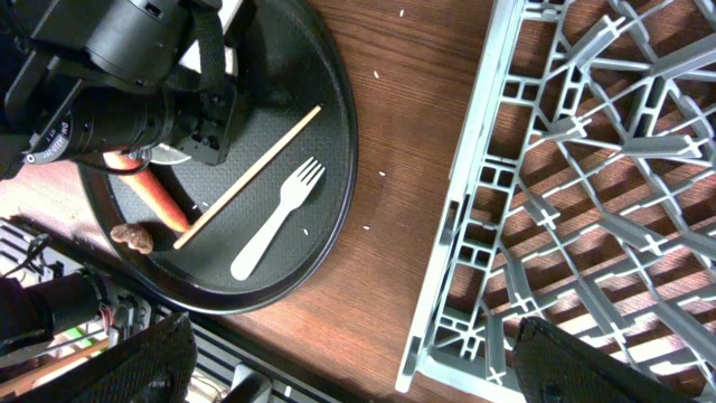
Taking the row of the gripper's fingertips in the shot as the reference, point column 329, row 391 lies below it.
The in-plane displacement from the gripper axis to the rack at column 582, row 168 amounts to 17.4 centimetres right and 2.1 centimetres down.
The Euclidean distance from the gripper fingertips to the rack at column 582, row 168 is 26.0 centimetres.
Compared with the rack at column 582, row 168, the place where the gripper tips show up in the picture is lower.
